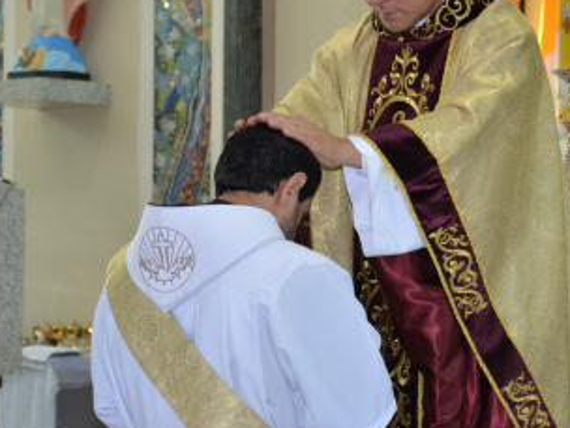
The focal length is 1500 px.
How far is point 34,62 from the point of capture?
909cm

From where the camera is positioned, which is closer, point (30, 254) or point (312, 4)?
point (312, 4)

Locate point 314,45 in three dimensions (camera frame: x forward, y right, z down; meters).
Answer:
(7.99, 0.15, -0.89)

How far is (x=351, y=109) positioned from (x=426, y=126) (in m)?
0.42

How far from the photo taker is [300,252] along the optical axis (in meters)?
2.32

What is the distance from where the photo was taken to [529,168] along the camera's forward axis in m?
2.99

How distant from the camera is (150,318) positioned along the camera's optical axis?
7.83 ft

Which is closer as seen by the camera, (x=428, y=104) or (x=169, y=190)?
(x=428, y=104)

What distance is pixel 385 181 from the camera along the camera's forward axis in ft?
9.32

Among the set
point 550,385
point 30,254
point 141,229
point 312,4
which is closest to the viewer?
point 141,229

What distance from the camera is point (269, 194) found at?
7.99ft

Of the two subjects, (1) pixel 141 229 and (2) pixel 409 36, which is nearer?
(1) pixel 141 229

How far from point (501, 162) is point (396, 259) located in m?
0.28

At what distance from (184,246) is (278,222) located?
7.3 inches

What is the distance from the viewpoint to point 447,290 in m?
2.87

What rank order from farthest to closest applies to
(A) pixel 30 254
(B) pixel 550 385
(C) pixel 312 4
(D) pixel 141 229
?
(A) pixel 30 254 > (C) pixel 312 4 > (B) pixel 550 385 > (D) pixel 141 229

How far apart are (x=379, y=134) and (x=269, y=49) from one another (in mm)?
5542

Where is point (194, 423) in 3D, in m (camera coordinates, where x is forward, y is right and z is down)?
(2.35, -0.14, 0.32)

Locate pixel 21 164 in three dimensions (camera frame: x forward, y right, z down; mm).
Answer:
(9640, -1667, -317)

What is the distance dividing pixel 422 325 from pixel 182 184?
18.9ft

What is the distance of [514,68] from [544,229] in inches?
12.9

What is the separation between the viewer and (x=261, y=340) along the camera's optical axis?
2.28 meters

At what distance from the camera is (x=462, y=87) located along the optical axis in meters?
3.01
